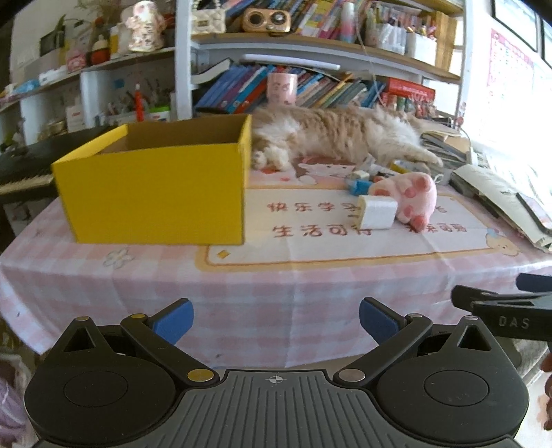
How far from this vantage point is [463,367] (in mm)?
52

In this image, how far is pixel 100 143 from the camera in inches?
11.94

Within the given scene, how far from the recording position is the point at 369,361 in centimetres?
6.5

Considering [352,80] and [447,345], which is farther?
[352,80]

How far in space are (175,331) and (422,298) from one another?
0.949 feet

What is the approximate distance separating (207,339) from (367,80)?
898mm

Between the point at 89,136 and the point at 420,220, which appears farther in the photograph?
the point at 89,136

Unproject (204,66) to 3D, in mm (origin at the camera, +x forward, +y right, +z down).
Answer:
(793, -277, -647)

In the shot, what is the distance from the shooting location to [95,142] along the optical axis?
29.0 cm

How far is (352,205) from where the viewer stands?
388 mm

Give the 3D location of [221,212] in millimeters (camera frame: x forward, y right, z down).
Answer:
(266, -59, -27)

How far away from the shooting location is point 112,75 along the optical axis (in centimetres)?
74.3

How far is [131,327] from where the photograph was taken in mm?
81

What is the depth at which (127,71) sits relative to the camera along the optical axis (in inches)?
30.05

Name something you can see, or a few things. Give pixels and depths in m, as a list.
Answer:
- open yellow box [155,193]: 0.246 m
- pink paw-shaped plush [411,196]: 0.325 m
- white block [376,212]: 0.316 m

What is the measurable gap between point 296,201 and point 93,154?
0.317 meters

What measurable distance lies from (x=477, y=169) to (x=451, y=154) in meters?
0.107

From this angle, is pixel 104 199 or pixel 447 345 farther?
pixel 104 199
